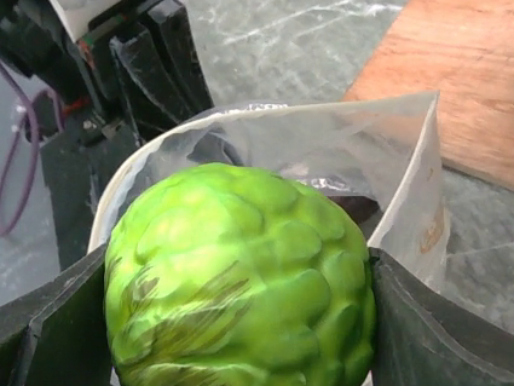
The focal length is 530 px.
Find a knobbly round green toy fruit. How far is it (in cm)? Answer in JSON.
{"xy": [240, 299], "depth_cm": 10.2}
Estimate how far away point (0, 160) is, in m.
0.650
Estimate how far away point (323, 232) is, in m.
0.118
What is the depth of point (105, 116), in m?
0.355
